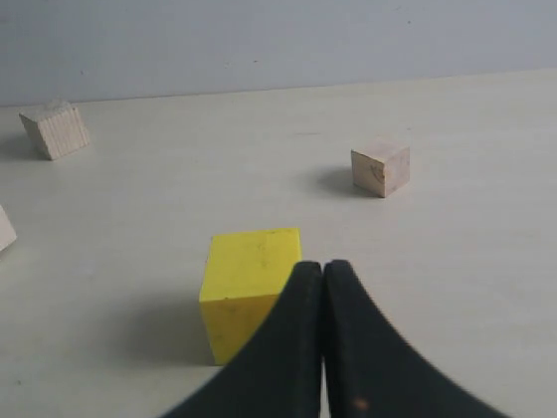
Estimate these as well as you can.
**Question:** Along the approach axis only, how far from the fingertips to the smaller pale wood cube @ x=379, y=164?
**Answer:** 309 millimetres.

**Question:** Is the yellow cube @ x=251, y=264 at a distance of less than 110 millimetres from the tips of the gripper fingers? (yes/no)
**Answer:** No.

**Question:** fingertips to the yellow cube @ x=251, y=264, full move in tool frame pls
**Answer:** Left by 41 millimetres, then down by 96 millimetres, then forward by 168 millimetres.

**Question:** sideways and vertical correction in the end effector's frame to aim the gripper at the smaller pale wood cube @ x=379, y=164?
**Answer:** Right by 59 millimetres, then down by 82 millimetres.

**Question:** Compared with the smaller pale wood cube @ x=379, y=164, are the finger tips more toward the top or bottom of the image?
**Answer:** Bottom.

